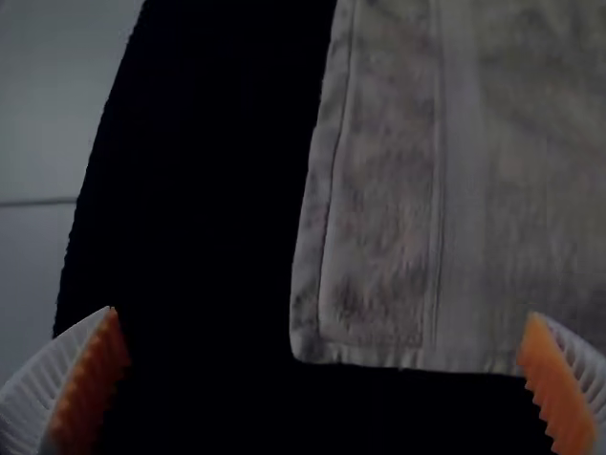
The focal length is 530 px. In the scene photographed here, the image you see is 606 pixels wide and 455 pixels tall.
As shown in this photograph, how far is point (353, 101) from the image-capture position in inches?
11.38

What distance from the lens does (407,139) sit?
27.5cm

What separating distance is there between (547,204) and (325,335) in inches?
5.18

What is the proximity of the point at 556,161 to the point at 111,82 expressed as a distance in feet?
0.969

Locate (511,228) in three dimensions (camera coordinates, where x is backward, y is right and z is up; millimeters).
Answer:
(-245, 103, 0)

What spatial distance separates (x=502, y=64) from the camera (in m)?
0.286

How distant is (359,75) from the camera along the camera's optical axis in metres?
0.296

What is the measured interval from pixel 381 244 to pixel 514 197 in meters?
0.074

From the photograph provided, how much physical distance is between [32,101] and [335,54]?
0.239m

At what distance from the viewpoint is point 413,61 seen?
0.295m

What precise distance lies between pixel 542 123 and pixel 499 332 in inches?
4.83

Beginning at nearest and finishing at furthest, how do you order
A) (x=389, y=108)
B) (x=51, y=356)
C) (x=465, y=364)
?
(x=51, y=356)
(x=465, y=364)
(x=389, y=108)

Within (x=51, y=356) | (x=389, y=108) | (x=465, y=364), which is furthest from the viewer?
(x=389, y=108)

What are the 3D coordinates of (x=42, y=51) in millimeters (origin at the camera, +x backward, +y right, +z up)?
(-378, -229, 154)

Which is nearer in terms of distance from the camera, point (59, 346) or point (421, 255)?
point (59, 346)

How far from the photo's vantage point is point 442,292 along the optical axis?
0.785 ft

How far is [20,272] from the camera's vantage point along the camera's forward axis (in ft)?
0.961

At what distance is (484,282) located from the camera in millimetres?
238

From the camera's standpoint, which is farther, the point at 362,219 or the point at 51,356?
the point at 362,219

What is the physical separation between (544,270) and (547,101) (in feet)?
0.343

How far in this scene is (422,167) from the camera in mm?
266

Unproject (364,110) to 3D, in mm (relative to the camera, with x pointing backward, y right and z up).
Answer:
(-286, 34, 65)
